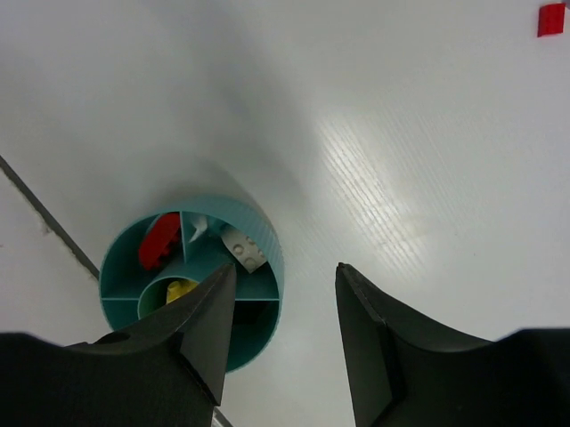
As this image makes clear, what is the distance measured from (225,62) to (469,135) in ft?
0.785

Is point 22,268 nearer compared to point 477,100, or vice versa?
point 477,100

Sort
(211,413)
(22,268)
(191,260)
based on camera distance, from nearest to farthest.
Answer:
1. (211,413)
2. (191,260)
3. (22,268)

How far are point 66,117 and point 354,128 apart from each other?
279 millimetres

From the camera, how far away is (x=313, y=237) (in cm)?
36.1

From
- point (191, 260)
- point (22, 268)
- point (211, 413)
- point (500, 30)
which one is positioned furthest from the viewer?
point (22, 268)

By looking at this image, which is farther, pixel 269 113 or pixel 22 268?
pixel 22 268

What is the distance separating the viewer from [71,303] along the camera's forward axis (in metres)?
0.383

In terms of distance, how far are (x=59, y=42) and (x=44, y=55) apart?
0.020 m

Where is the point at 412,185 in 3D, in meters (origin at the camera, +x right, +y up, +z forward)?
(0.119, 0.032, 0.345)

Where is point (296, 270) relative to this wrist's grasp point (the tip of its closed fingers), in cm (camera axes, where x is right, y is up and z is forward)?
(0.8, -3.4, 22.1)

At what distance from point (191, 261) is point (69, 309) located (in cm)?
21.1

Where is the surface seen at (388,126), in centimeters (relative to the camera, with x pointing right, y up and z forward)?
(9.2, 8.6, 33.1)

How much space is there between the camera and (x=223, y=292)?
0.387ft

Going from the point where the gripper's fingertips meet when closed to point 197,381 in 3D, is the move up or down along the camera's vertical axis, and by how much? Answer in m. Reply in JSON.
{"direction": "down", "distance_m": 0.018}

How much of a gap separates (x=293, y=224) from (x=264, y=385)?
0.199 meters

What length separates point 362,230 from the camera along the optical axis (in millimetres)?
357

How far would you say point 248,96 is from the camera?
0.328m

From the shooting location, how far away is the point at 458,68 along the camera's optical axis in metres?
0.317

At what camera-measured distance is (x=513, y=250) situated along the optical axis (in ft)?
1.176

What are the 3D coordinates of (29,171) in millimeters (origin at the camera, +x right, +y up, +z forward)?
(-265, 47, 351)

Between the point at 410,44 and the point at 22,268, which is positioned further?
the point at 22,268

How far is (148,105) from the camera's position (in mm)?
332

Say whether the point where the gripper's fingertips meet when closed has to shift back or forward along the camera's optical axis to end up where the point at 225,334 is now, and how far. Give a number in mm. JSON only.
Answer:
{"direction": "back", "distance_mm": 26}

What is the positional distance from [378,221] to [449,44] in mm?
174

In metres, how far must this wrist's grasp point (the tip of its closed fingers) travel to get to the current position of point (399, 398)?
0.087

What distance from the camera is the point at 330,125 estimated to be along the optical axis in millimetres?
332
